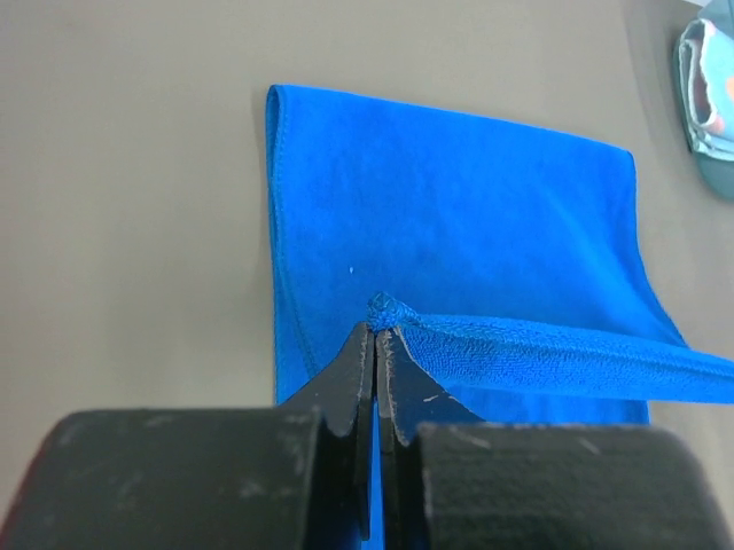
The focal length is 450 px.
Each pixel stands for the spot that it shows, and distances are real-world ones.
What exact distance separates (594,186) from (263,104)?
10.13 inches

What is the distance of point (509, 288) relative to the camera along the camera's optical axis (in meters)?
0.299

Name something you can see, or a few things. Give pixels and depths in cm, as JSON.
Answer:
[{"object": "towel", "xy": [459, 206], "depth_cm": 29.6}]

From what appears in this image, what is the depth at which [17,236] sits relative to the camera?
21.1 centimetres

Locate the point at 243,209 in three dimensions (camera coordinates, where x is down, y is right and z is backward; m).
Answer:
(-0.038, -0.074, -0.256)

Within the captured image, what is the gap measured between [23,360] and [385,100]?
0.797 ft

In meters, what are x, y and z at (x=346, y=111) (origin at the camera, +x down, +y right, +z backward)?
(-0.101, -0.016, -0.275)

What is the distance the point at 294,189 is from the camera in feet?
0.846

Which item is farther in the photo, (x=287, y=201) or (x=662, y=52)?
(x=662, y=52)

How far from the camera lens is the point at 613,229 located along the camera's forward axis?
0.353 metres

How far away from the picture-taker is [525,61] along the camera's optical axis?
370 mm

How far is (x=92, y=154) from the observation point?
0.753 ft

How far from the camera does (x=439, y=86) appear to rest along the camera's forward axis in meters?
0.329

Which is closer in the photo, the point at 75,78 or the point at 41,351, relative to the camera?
the point at 41,351

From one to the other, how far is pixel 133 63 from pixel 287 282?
5.82 inches

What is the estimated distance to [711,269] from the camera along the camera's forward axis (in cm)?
42.9

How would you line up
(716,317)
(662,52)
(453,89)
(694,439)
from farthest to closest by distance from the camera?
(662,52)
(716,317)
(694,439)
(453,89)

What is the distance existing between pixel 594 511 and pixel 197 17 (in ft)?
1.024
